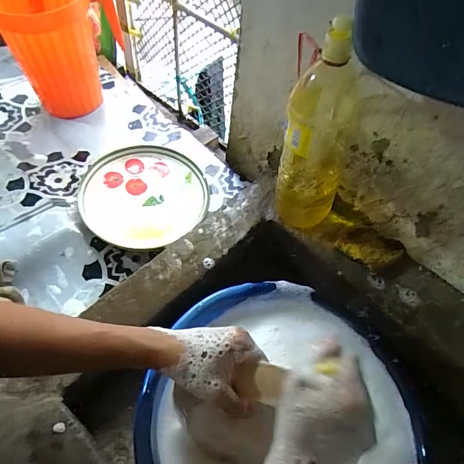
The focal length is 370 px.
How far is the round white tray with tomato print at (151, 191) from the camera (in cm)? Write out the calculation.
Endpoints: (77, 197), (210, 197)
True size ≈ 23.3 cm
Size in pixels = 210 − 77 = 133 px
Depth = focal length × true size / size in pixels = 370 × 23.3 / 133 = 64.8 cm
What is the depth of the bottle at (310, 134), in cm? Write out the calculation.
Endpoints: (341, 15), (294, 228)
True size ≈ 29.2 cm
Size in pixels = √((341 − 294)² + (228 − 15)²) = 218 px
Depth = focal length × true size / size in pixels = 370 × 29.2 / 218 = 49.6 cm
